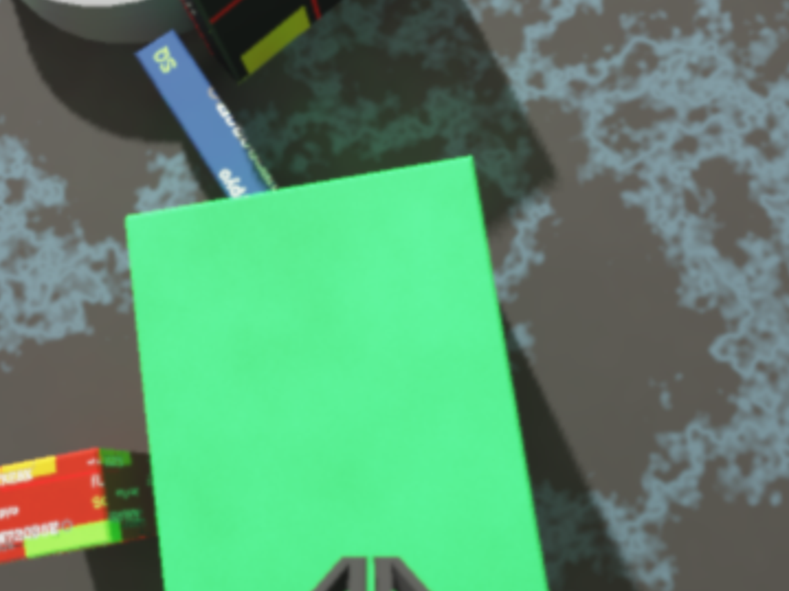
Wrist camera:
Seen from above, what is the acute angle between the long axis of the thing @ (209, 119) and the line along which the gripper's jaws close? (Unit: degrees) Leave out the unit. 57
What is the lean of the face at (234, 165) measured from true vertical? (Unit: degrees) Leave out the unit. 90
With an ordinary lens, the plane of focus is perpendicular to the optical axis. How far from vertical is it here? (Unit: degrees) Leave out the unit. 77
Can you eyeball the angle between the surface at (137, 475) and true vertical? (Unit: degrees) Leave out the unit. 0
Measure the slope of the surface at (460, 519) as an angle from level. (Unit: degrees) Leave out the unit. 0
